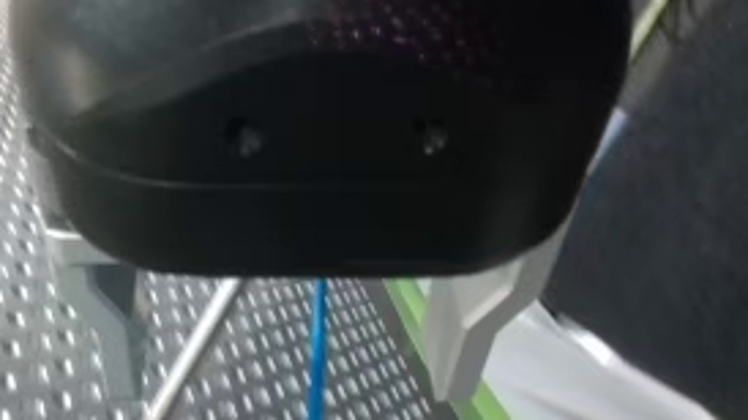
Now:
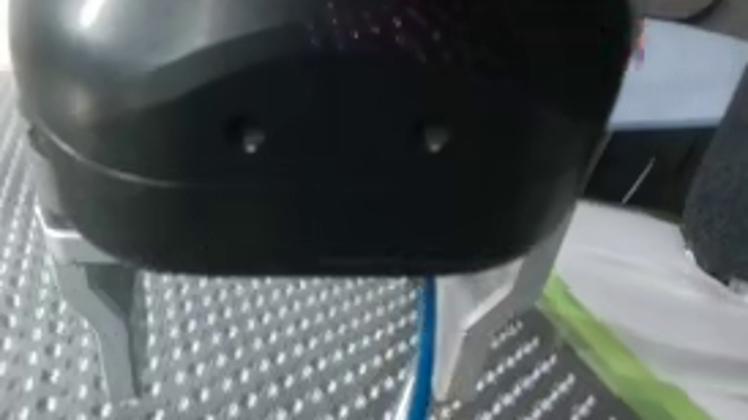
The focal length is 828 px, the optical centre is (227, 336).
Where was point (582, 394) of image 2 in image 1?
[404, 361]
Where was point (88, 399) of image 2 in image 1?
out of view
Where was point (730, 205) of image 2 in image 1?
[581, 255]
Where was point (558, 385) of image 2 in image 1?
[386, 350]
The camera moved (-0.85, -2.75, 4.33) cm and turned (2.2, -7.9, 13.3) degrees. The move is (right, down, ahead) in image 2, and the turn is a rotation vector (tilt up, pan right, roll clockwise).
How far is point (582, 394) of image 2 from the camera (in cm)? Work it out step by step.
Same point in image 1: (404, 361)
Lens distortion: small
Corrected for the turn = (404, 361) rotated by (-2.2, 7.9, -13.3) degrees = (532, 338)
Disparity in y = 338 − 394 = -56 px
Pixels from centre = 338 − 336 = 2 px
Depth = (focal length × move down − pixels from centre × move ahead) / disparity = (828 × (-2.75) − 2 × 4.33) / (-56) = (-2277 − 8.66) / (-56) = -2285.66 / (-56) = 40.8 cm
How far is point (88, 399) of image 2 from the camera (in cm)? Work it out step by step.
Same point in image 1: out of view, so can't triangulate
Depth by eye ≈ 31.2 cm
